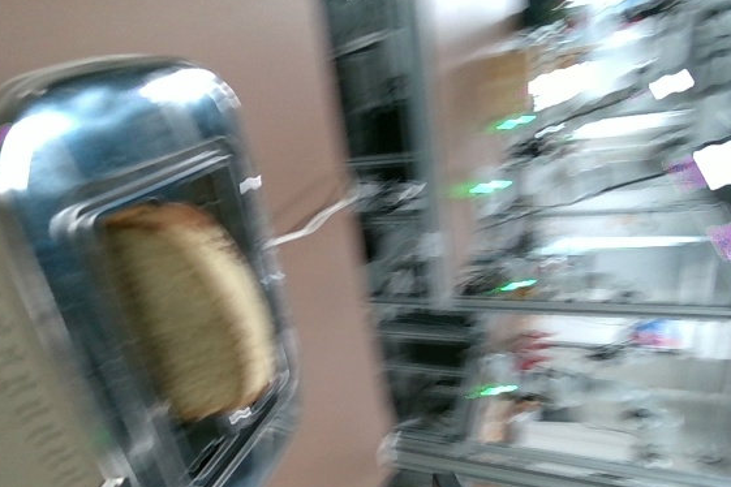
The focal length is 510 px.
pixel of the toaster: (55, 349)
